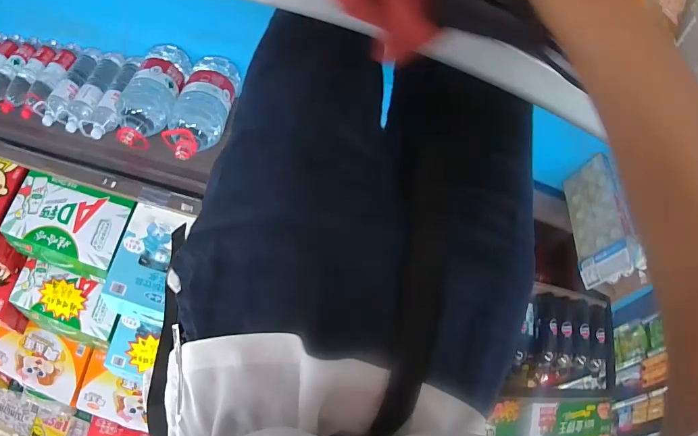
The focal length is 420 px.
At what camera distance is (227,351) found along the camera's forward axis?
0.965ft

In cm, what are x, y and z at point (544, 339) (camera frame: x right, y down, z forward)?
(66.3, 40.0, 123.0)

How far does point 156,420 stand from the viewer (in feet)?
1.030

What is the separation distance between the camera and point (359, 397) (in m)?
0.288

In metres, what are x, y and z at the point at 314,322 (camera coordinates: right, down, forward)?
(-0.024, 0.079, 0.307)

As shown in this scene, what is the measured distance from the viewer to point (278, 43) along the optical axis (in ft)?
1.466

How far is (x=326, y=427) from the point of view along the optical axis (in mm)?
284

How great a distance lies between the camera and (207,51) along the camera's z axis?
1149 millimetres

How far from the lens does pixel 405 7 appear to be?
202 mm

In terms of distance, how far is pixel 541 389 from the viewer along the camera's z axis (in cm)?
111.8

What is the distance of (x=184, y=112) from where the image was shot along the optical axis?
3.465ft

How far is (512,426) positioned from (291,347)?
99.2 centimetres

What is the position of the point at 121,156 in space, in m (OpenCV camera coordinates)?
(-0.620, -0.168, 1.009)
